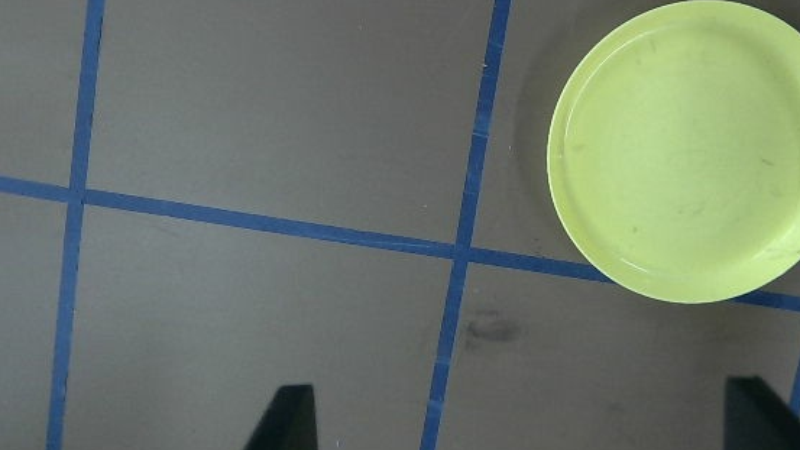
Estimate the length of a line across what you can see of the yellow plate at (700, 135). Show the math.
Physical size ≈ 18.4 cm
Opposite edges: (698, 0), (698, 301)
Size in the image = 301 - 0 = 301 px
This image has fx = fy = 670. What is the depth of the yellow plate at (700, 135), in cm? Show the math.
Distance from the camera = focal length × physical size / size in the image = 670 × 18.4 / 301 = 41.0 cm
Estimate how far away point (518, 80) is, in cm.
40.9
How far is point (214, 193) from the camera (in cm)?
41.5
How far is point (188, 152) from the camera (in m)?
0.411
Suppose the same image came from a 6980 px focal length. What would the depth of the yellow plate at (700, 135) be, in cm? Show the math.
Distance from the camera = focal length × physical size / size in the image = 6980 × 18.4 / 301 = 426.7 cm
